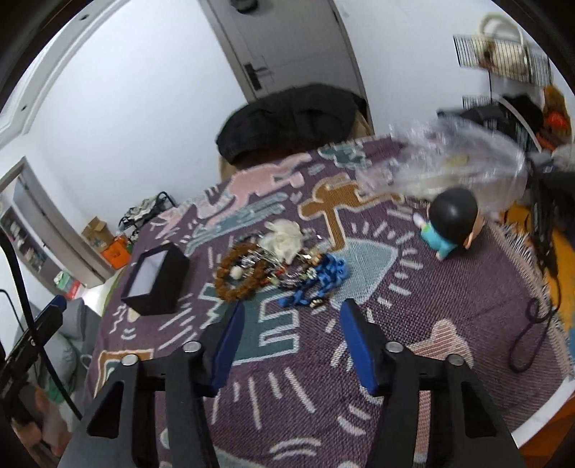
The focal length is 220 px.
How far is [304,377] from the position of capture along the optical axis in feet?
0.643

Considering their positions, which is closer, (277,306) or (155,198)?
(277,306)

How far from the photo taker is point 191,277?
1.190 feet

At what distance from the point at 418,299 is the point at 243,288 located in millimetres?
217

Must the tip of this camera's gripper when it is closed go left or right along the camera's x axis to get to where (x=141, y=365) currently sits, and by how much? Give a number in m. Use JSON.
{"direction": "left", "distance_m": 0.058}

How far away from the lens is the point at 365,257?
270mm

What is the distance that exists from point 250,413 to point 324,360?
9.9cm

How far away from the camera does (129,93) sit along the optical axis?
108.0 centimetres

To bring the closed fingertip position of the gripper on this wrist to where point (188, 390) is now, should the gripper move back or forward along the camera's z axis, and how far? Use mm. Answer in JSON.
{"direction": "back", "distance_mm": 76}

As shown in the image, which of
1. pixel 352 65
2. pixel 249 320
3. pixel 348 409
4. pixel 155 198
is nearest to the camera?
pixel 348 409

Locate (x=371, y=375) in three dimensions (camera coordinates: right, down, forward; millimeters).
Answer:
(29, 45, 66)

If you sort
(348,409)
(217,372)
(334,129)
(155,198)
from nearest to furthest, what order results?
1. (217,372)
2. (348,409)
3. (334,129)
4. (155,198)

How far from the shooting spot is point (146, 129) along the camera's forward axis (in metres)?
1.341

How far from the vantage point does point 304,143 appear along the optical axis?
2.006 feet

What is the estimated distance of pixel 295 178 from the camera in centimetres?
46.6

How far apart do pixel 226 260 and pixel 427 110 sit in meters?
1.103

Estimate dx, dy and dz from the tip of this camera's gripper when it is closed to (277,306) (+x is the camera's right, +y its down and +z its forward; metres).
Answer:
(-0.018, 0.036, 0.138)

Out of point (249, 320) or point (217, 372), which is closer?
point (217, 372)

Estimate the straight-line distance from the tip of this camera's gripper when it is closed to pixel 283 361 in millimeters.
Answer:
121

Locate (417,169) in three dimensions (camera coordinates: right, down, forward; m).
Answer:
(0.161, -0.100, 0.237)

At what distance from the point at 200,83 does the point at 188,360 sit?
1.794m

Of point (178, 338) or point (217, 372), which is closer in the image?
point (217, 372)

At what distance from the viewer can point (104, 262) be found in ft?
6.758

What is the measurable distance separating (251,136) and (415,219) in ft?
1.807

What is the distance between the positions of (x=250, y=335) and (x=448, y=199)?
27.0 cm

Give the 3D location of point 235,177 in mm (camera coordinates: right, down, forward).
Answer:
(-138, -174, 521)

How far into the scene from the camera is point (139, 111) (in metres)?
1.212
